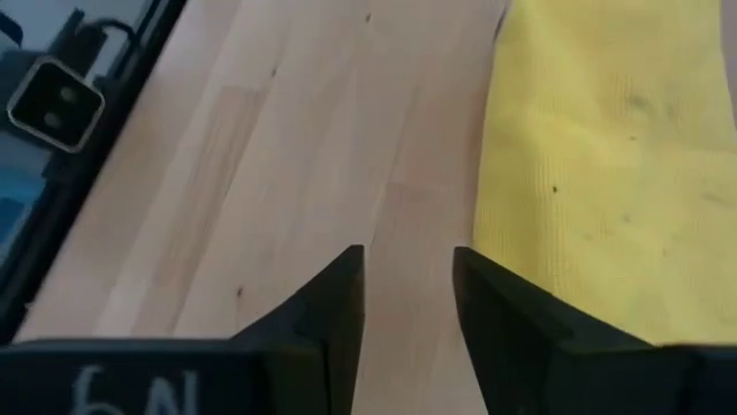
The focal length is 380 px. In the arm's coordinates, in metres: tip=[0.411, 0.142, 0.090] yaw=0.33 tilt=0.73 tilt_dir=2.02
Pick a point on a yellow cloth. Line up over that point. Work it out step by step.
Yellow cloth: pixel (598, 174)
Where the gripper would land: (409, 309)
Error right in the picture: about 0.089 m
Error up in the picture: about 0.055 m
Picture right, in the arm's axes = (cos(yaw), sin(yaw)) = (cos(0.33), sin(0.33)) = (0.946, 0.324)
Picture up, in the arm's axes = (-sin(yaw), cos(yaw)) = (-0.324, 0.946)
Move = error right * picture right + error up * picture up = 0.089 * (0.946, 0.324) + 0.055 * (-0.324, 0.946) = (0.066, 0.081) m
Goal = tip + move = (0.411, 0.142) + (0.066, 0.081) = (0.477, 0.223) m
Distance to move = sqrt(0.066^2 + 0.081^2) = 0.104 m
Lined up before moving (within 0.02 m)? 0.104 >= 0.02, so no
